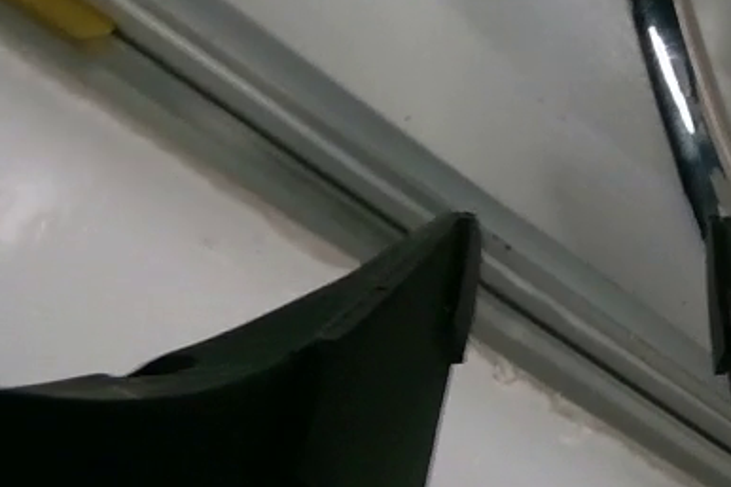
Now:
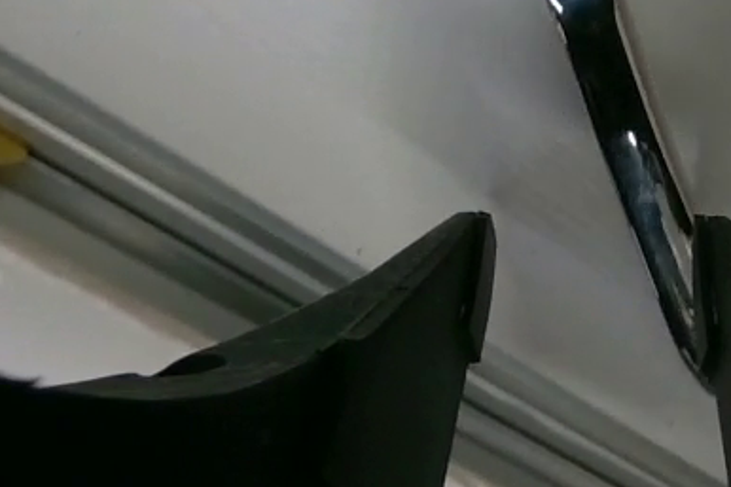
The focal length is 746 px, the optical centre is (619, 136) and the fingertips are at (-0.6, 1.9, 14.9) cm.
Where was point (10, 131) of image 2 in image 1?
[98, 9]
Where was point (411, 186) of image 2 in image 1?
[460, 64]
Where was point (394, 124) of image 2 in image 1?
[452, 1]
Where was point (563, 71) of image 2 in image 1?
out of view
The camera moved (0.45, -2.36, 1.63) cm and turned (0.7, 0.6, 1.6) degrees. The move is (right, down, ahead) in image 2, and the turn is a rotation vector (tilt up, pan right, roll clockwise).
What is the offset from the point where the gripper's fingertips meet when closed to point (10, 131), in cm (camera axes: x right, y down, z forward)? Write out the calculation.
Same point in image 1: (98, 9)
Lens distortion: small
Without the rotation = (98, 9) rotated by (-0.7, -0.6, -1.6) degrees = (84, 32)
Disparity in y = 32 - 131 = -99 px
Pixels from centre = 32 - 136 = -104 px
Depth = (focal length * move down - pixels from centre * move ahead) / disparity = (746 * (-2.36) - (-104) * 1.63) / (-99) = (-1760.56 - (-169.52)) / (-99) = -1591.04 / (-99) = 16.1 cm
Right of the camera ~ -13.3 cm
Down from the camera ~ -0.1 cm
From the fingertips = (right, down, depth) - fingertips = (-13.3, -0.1, 16.1) - (-0.6, 1.9, 14.9) = (-12.7, -2.0, 1.2) cm
Between the fingers? no
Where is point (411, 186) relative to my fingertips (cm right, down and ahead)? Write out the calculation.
Same point in image 1: (460, 64)
Lens distortion: small
Without the rotation = (460, 64) rotated by (-0.7, -0.6, -1.6) degrees = (450, 78)
Disparity in y = 78 - 186 = -108 px
Pixels from centre = 78 - 136 = -58 px
Depth = (focal length * move down - pixels from centre * move ahead) / disparity = (746 * (-2.36) - (-58) * 1.63) / (-108) = (-1760.56 - (-94.54)) / (-108) = -1666.02 / (-108) = 15.4 cm
Right of the camera = (x - centre x) * depth / focal length = (411 - 619) * 15.4 / 746 = -4.3 cm
Down from the camera = (y - centre y) * depth / focal length = (186 - 136) * 15.4 / 746 = 1.0 cm
From the fingertips = (right, down, depth) - fingertips = (-4.3, 1.0, 15.4) - (-0.6, 1.9, 14.9) = (-3.7, -0.9, 0.5) cm
Between the fingers? maybe
